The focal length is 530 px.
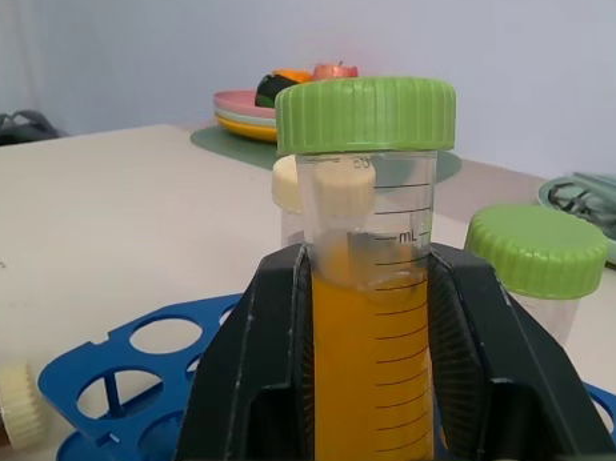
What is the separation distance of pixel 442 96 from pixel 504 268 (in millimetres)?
44

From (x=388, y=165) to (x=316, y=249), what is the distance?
0.021 m

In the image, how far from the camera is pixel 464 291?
3.30 inches

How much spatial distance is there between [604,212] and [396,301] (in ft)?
1.222

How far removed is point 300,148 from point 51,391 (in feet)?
0.444

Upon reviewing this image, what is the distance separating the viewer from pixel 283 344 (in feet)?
0.226

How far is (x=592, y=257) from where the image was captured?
115 mm

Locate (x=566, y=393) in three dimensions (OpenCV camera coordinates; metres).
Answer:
(0.032, 0.020, 0.063)

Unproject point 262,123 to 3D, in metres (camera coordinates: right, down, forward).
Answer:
(-0.053, -0.124, 0.619)

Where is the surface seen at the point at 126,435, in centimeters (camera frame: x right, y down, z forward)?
(-5.4, 6.1, 15.5)

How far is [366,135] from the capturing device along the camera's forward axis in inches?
3.41

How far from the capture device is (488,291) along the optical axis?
84 mm

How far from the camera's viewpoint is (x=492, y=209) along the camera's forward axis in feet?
0.433

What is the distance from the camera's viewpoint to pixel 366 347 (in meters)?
0.100

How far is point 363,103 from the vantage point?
0.280 feet

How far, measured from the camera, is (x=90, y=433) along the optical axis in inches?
6.10

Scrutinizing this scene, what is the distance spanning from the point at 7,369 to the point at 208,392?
0.174 meters
